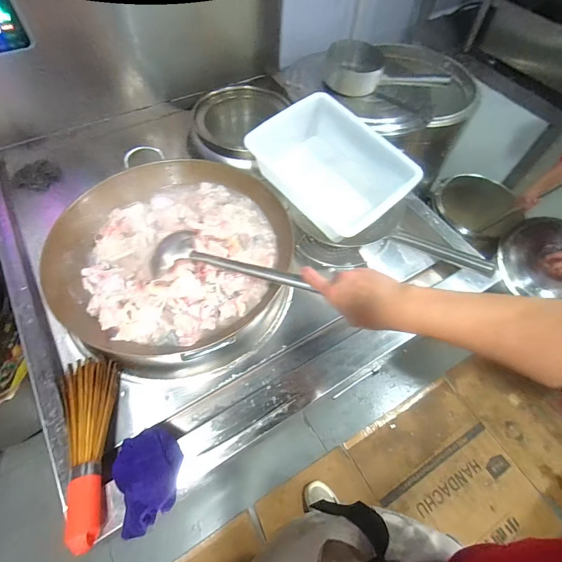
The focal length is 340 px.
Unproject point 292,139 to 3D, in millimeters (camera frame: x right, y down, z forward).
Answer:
(29, -367, 880)

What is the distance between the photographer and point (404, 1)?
147.7 cm

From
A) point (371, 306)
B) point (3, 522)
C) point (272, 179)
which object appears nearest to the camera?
point (371, 306)

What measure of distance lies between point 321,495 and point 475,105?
5.113ft

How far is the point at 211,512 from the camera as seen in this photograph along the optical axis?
4.050 feet

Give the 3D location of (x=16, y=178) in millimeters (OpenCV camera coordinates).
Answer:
(-781, -303, 980)

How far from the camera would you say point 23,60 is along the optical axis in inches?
38.47

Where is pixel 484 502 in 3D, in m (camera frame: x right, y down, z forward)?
(0.788, 0.861, 1.341)

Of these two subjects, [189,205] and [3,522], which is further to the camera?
[3,522]

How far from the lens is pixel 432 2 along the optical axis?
1.482 metres

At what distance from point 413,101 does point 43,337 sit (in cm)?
126.3

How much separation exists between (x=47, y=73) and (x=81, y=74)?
9.4 cm

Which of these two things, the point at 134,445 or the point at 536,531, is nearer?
the point at 134,445

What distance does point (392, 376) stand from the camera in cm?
158.0

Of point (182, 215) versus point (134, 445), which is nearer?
point (134, 445)

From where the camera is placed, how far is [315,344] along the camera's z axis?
76.8 centimetres

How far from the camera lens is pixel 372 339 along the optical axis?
734mm

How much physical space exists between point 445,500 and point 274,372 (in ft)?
3.564

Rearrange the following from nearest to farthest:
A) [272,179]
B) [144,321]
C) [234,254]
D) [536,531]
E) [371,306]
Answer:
[371,306] → [144,321] → [234,254] → [272,179] → [536,531]

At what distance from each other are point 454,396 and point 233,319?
1.349m

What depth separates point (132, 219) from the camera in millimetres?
787

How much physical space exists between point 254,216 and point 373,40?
51.08 inches

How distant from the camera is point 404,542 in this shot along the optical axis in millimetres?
425
